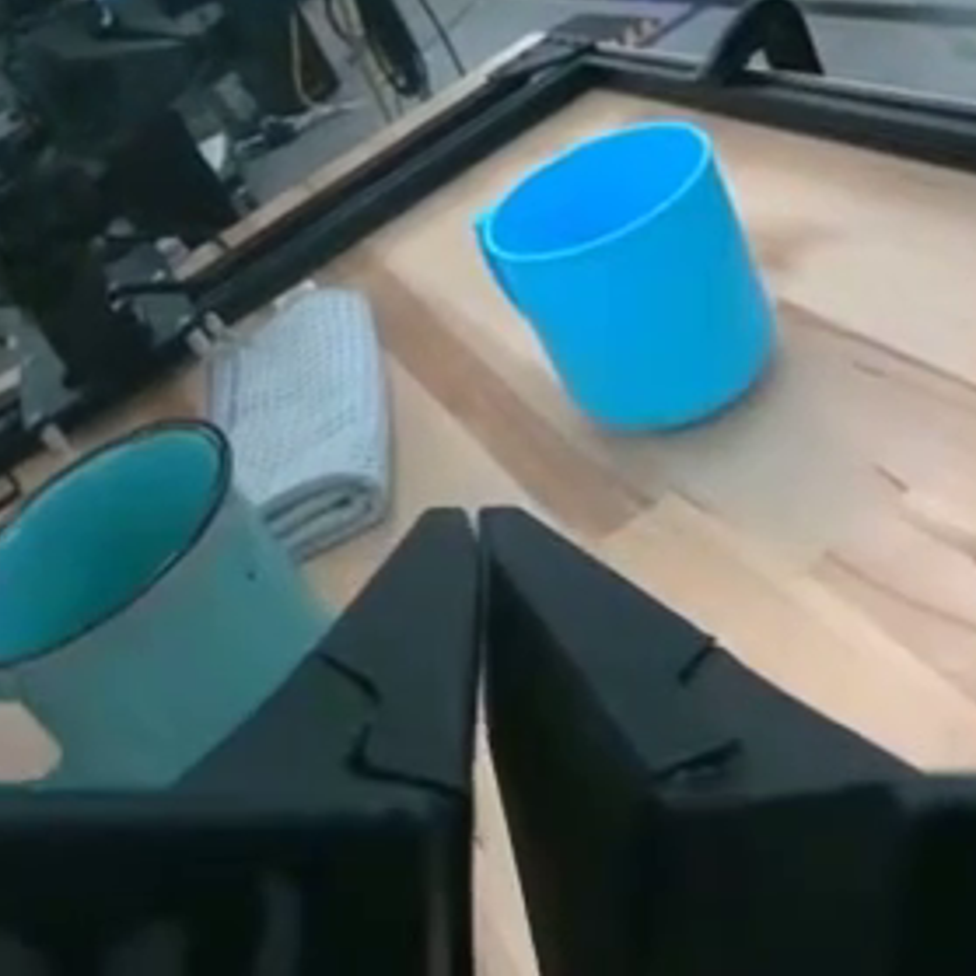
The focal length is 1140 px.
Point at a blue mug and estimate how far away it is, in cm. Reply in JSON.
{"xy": [673, 348], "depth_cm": 39.8}
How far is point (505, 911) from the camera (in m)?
0.300
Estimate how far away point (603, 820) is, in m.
0.068
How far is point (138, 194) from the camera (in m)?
1.077
